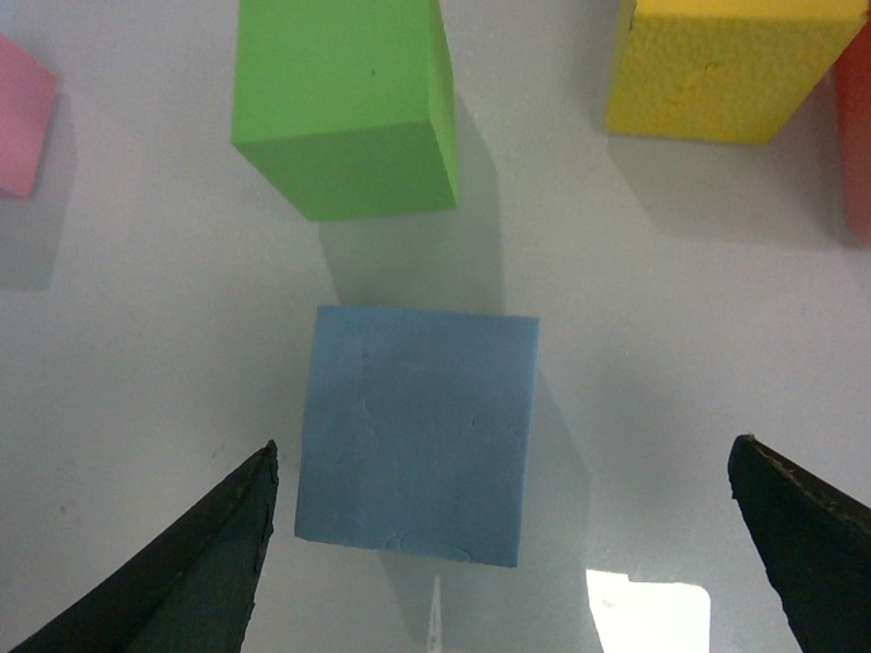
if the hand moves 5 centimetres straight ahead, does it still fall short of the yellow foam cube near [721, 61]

Yes.

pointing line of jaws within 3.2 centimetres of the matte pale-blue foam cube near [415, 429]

Yes.

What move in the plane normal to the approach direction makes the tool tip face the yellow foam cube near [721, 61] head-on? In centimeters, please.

Right 7.8 centimetres, then up 6.0 centimetres.

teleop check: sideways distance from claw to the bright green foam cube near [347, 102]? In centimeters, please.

Left 3.4 centimetres.

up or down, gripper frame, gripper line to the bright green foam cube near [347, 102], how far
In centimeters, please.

Up 4.9 centimetres.

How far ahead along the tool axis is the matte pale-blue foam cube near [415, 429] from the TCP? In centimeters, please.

2.8 centimetres.

